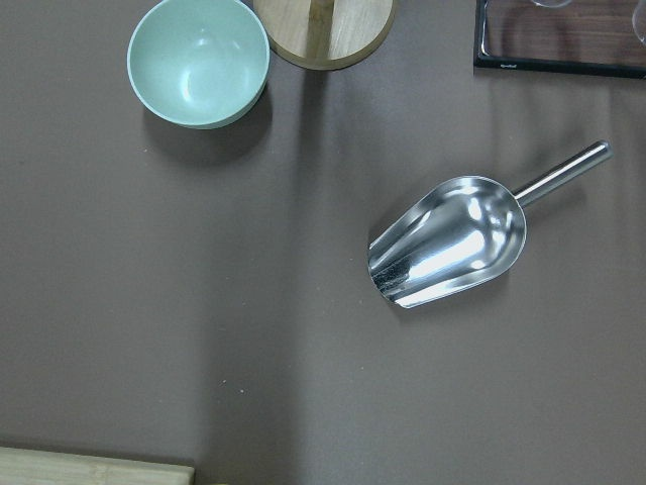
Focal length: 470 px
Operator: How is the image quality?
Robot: The image is fairly clear and evenly lit, with soft shadows and some bright reflections.
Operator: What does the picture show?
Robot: A shiny metal scoop lies on a grey-brown surface, with a pale green bowl, a round wooden object and a dark tray with clear items near the top edge, and a light wooden piece at the bottom left.
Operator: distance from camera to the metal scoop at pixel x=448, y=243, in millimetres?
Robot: 437 millimetres from the camera.
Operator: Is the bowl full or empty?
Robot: Empty
